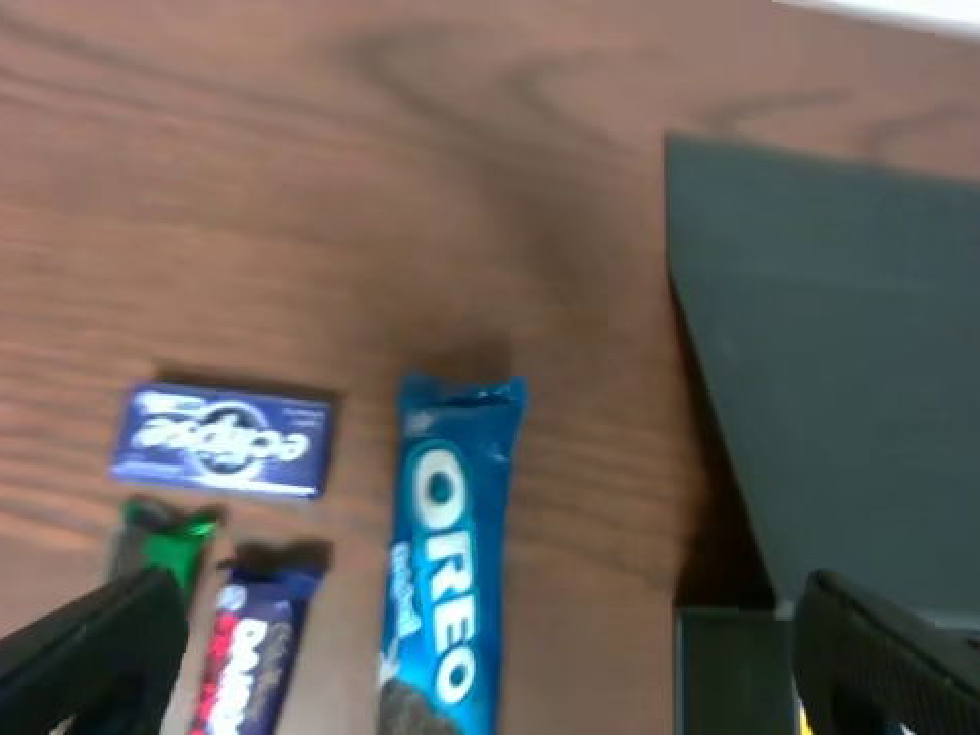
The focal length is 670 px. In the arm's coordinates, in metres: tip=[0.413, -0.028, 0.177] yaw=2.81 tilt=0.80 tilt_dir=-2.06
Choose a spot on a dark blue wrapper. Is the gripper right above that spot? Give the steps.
Dark blue wrapper: at (262, 603)
Going straight down, the gripper lands at: (410, 597)
Error right in the image ≈ -0.053 m
Error up in the image ≈ -0.002 m
Image right, in the arm's axes = (cos(yaw), sin(yaw)) = (cos(2.81), sin(2.81)) = (-0.946, 0.326)
Image up, in the arm's axes = (-sin(yaw), cos(yaw)) = (-0.326, -0.946)
Move = error right · image right + error up · image up = -0.053 · (-0.946, 0.326) + (-0.002) · (-0.326, -0.946) = (0.051, -0.015) m
Target = tip + move = (0.413, -0.028) + (0.051, -0.015) = (0.464, -0.043) m
Length of the move = √(0.051² + (-0.015)²) = 0.053 m
Lined up (within 0.02 m)? 0.053 ≥ 0.02, so no
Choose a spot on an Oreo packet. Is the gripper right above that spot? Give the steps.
Oreo packet: at (439, 660)
Going straight down, the gripper lands at: (410, 597)
Error right in the image ≈ 0.010 m
Error up in the image ≈ -0.020 m
Image right, in the arm's axes = (cos(yaw), sin(yaw)) = (cos(2.81), sin(2.81)) = (-0.946, 0.326)
Image up, in the arm's axes = (-sin(yaw), cos(yaw)) = (-0.326, -0.946)
Move = error right · image right + error up · image up = 0.010 · (-0.946, 0.326) + (-0.020) · (-0.326, -0.946) = (-0.003, 0.022) m
Target = tip + move = (0.413, -0.028) + (-0.003, 0.022) = (0.410, -0.006) m
Length of the move = √((-0.003)² + 0.022²) = 0.022 m
Lined up (within 0.02 m)? 0.022 ≥ 0.02, so no
